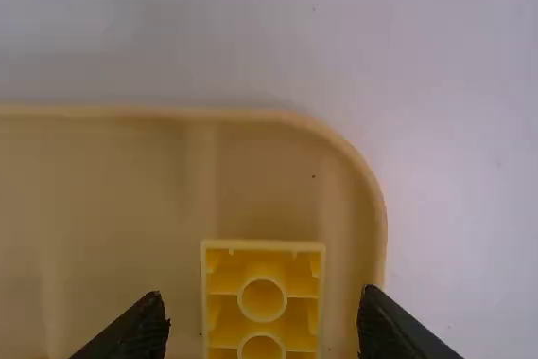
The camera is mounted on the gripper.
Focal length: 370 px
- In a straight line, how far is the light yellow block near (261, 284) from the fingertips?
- 6mm.
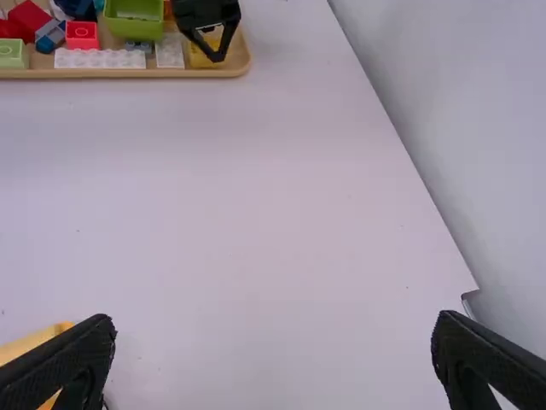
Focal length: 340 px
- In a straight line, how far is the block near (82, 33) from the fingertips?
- 438mm.
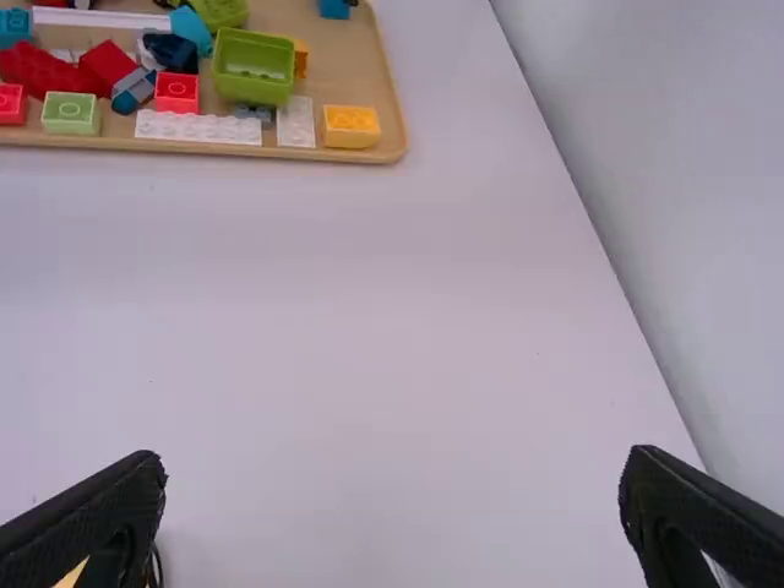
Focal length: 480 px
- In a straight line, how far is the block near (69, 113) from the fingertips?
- 397mm.
